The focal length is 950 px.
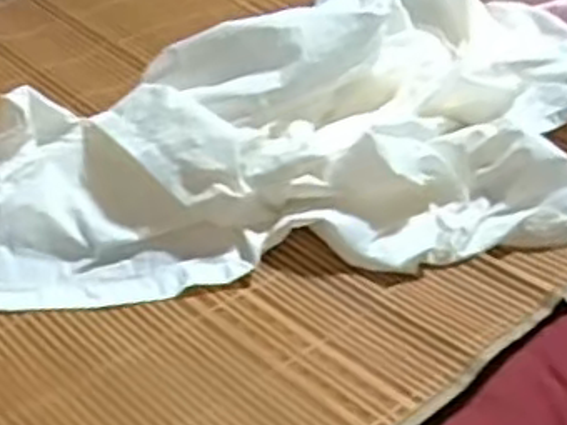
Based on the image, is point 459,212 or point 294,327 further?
point 459,212

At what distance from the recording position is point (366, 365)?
1.871 feet

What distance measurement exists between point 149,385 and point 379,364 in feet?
0.46

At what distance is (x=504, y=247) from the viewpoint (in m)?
0.65

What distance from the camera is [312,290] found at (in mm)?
629

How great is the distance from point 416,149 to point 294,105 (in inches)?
3.60

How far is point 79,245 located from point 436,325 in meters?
0.24

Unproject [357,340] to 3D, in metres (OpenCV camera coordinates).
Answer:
(0.046, 0.080, 0.590)

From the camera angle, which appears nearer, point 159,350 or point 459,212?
point 159,350

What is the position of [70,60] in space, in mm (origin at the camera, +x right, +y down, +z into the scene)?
(-193, -137, 864)

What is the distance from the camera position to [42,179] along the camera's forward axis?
65.9 centimetres

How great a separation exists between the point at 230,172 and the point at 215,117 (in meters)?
0.04

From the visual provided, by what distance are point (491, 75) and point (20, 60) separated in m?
0.41

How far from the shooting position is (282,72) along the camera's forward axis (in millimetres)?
659

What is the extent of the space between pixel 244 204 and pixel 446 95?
183 millimetres

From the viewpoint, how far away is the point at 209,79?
66.5cm

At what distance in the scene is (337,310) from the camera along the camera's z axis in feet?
2.02

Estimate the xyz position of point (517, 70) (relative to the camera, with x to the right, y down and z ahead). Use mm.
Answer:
(184, -111, 749)

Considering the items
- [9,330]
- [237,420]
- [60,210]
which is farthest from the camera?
[60,210]

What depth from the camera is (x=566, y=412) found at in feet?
1.81

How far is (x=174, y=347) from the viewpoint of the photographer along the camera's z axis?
576 millimetres

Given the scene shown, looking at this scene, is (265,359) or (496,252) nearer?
(265,359)

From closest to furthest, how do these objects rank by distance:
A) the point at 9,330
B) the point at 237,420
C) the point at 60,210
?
the point at 237,420, the point at 9,330, the point at 60,210
